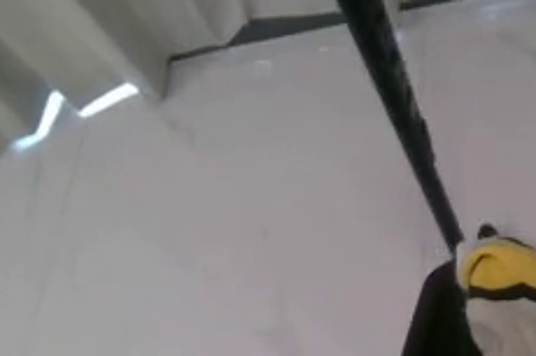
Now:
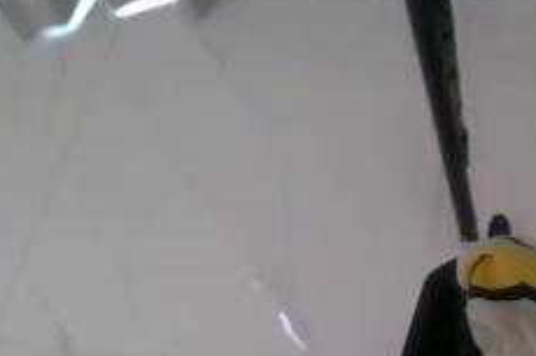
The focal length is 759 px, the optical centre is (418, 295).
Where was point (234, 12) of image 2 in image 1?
[193, 90]
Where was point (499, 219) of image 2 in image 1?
[487, 229]
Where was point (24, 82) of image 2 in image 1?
[2, 196]
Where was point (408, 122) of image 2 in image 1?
[380, 156]
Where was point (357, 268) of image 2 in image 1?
[354, 307]
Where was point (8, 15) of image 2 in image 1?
out of view
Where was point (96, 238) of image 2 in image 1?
[91, 329]
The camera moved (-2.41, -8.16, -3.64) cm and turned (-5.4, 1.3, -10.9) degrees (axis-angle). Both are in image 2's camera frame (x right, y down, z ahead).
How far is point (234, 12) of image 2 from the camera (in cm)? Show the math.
In image 1: (193, 90)
Lens distortion: small
Without the rotation = (193, 90) rotated by (5.4, -1.3, 10.9) degrees = (218, -33)
Disparity in y = -33 - 12 = -45 px
Pixels from centre = -33 - 295 = -328 px
Depth = (focal length * move down - pixels from centre * move ahead) / disparity = (759 * (-8.16) - (-328) * (-3.64)) / (-45) = (-6193.44 - 1193.92) / (-45) = -7387.36 / (-45) = 164.2 cm
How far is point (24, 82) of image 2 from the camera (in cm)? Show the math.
In image 1: (2, 196)
Lens distortion: too large to triangulate
Depth by eye ~ 164.7 cm
